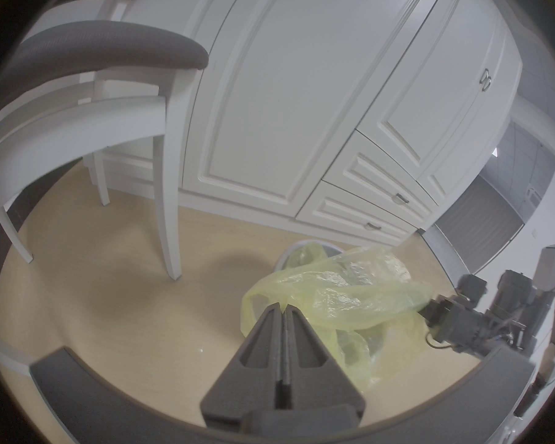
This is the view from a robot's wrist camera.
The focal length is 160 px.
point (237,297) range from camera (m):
0.389
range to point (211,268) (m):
0.413
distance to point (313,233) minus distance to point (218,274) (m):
0.278
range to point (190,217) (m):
0.499
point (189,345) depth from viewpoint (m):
0.258
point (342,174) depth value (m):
0.473
